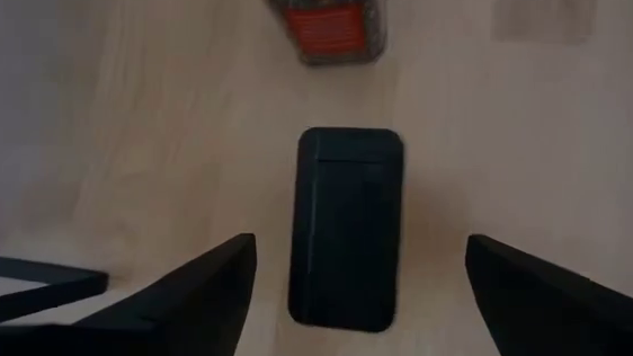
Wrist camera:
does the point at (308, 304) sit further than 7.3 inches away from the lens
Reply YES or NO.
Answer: NO.
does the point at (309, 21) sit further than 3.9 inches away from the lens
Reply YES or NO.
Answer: YES.
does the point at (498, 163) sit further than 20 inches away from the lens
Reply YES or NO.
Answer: NO.
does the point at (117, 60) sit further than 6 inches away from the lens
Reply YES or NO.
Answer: YES.
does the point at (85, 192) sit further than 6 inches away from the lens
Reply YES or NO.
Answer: YES.
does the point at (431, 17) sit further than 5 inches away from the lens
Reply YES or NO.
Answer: YES.
